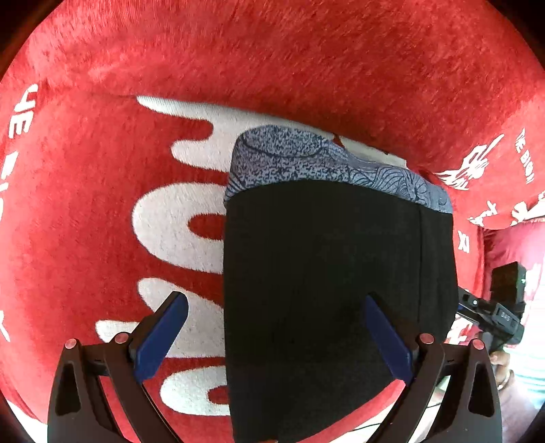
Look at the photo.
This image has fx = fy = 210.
<question>So how far is the red blanket near (306, 51) from point (113, 253)? Answer in a sentence.</question>
<answer>The straight-line distance between the red blanket near (306, 51) and point (113, 253) is 18.7 centimeters.</answer>
<question>Using depth, how far is point (271, 154) from the pants near (337, 272)? Answer in a sentence.</question>
<answer>The segment joining point (271, 154) and the pants near (337, 272) has a length of 8.0 centimeters.</answer>
<question>So how far is point (232, 271) from point (349, 403)? Answer in a sentence.</question>
<answer>The estimated distance from point (349, 403) to point (232, 271) is 11.8 centimeters.</answer>
<question>the camera and the red blanket near (306, 51) less than 5 centimeters apart? (yes/no)</question>
<answer>no</answer>
<question>What's the distance to the pants near (337, 272) from the camera position? Answer in a sentence.</question>
<answer>From the lens, the pants near (337, 272) is about 11.3 centimeters away.</answer>
<question>Length of the straight line joining point (175, 287) and point (178, 277)? Answer in a sentence.</question>
<answer>The estimated distance from point (178, 277) to point (175, 287) is 0.7 centimeters.</answer>
<question>How far into the scene is point (305, 121), counting from the camera? Answer in a sentence.</question>
<answer>From the viewpoint of this photo, point (305, 121) is 16.2 centimeters away.</answer>
